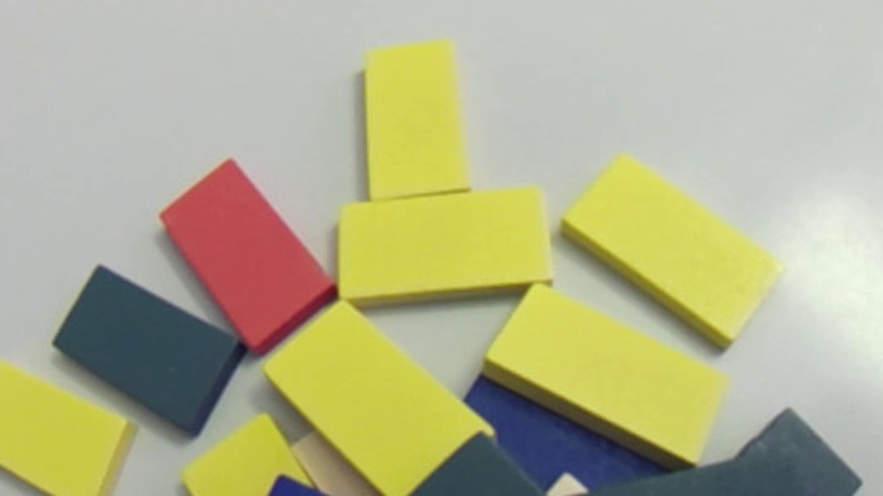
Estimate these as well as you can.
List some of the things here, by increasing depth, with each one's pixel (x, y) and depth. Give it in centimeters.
1. blue block: [547, 444], 13.5 cm
2. yellow block: [600, 372], 13.6 cm
3. dark green block: [175, 364], 14.1 cm
4. red block: [267, 284], 14.6 cm
5. yellow block: [697, 265], 14.7 cm
6. yellow block: [480, 242], 14.9 cm
7. yellow block: [413, 96], 16.0 cm

